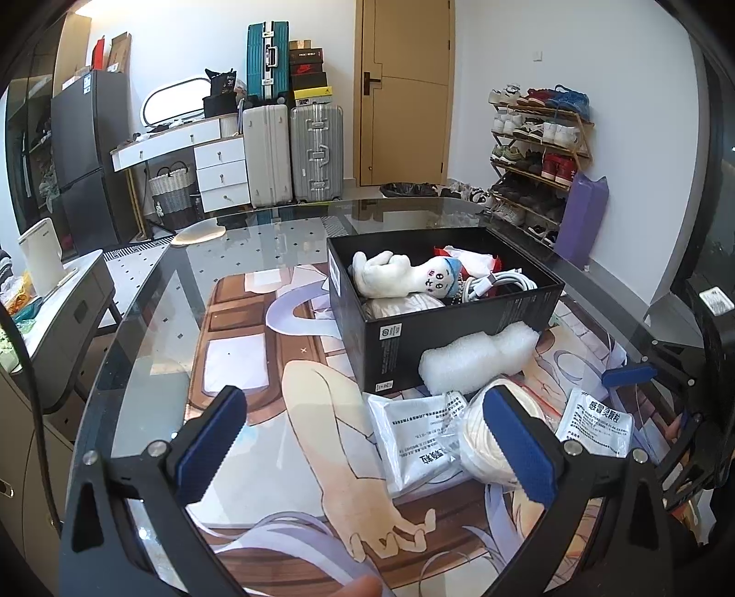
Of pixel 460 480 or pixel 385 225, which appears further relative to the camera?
pixel 385 225

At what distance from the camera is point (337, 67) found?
5.391ft

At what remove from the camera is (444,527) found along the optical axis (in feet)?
0.392

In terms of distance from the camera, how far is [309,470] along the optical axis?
15.0 cm

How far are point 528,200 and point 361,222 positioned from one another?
1.454m

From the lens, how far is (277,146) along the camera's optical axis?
1540 mm

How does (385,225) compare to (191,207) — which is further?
(191,207)

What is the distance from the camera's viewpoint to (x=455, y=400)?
0.180 metres

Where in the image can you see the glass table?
[152,331]

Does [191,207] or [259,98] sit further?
[191,207]

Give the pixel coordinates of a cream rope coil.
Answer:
(483, 441)

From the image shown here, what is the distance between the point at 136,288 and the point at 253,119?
120.7cm

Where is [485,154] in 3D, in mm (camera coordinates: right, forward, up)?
(986, 1940, 1241)

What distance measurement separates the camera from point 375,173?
2337 mm

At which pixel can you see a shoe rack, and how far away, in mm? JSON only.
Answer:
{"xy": [538, 152], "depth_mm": 1322}

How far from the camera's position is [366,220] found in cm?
50.6

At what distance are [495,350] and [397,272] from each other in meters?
0.101

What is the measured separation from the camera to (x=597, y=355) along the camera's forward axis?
0.737 ft

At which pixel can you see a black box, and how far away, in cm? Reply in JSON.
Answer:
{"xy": [460, 331], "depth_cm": 17.8}

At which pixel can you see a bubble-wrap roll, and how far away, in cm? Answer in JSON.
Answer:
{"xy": [478, 358], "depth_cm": 17.3}

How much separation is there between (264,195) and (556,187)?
5.925 ft

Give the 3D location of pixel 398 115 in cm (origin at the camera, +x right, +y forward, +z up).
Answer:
(28.4, 203.7, 165.3)

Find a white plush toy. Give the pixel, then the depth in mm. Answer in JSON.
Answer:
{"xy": [400, 276], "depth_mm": 232}
